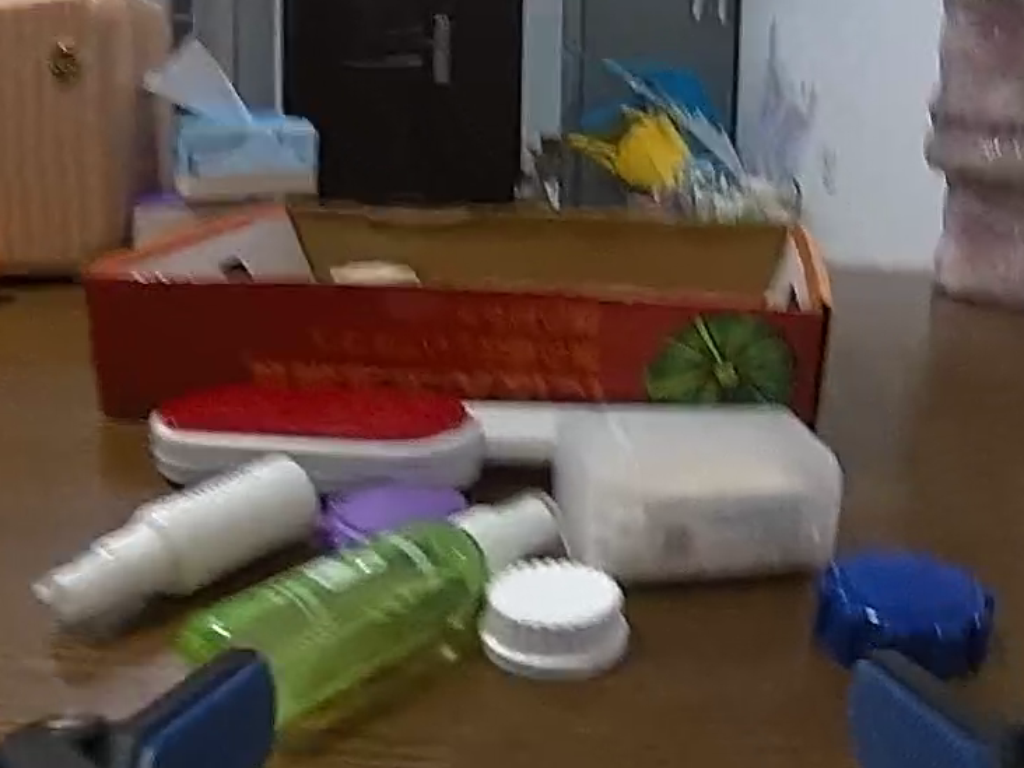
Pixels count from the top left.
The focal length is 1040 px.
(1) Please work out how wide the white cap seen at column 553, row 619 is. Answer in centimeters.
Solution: 3.8
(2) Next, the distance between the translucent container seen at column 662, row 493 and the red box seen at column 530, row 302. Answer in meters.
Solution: 0.128
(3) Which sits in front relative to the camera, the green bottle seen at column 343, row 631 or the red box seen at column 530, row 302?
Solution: green bottle
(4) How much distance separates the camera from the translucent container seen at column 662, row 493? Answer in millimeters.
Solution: 309
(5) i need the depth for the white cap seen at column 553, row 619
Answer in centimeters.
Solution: 27.2
